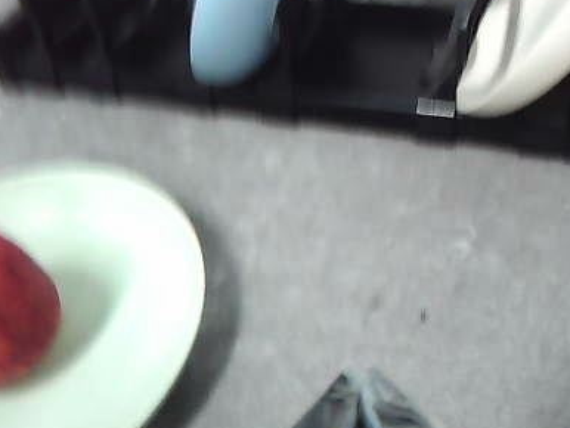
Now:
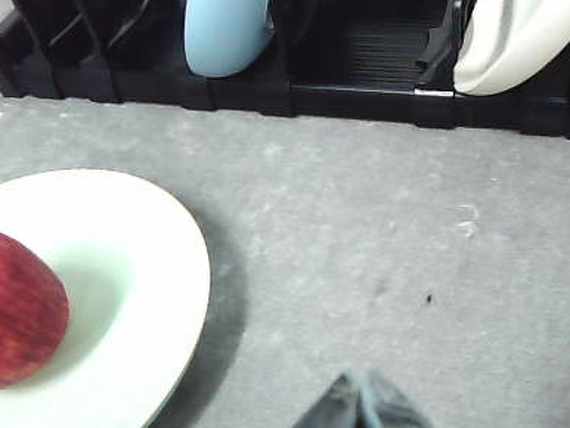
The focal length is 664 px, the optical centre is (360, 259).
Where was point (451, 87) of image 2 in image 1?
[453, 107]
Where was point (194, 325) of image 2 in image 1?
[186, 334]
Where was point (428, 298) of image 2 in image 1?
[423, 317]
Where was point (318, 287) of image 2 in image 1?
[313, 300]
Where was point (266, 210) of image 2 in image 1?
[264, 220]
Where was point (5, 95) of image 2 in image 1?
[5, 91]
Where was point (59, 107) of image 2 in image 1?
[60, 106]
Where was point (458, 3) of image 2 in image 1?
[464, 22]
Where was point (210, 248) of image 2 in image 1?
[206, 257]
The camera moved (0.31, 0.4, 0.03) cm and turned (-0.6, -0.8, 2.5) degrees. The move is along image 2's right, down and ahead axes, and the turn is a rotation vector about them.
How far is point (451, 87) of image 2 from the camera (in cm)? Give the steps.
In image 1: (453, 107)
Lens distortion: small
With the camera's turn undone = (453, 107) rotated by (0.6, 0.8, -2.5) degrees = (456, 95)
Shift in y = 95 − 87 = 8 px, too small to triangulate
Depth by eye ≈ 37.3 cm
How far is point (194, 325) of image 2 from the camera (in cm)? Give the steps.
In image 1: (186, 334)
Lens distortion: small
With the camera's turn undone = (186, 334) rotated by (0.6, 0.8, -2.5) degrees = (199, 334)
Shift in y = 334 − 325 = 9 px, too small to triangulate
Depth by eye ≈ 30.5 cm
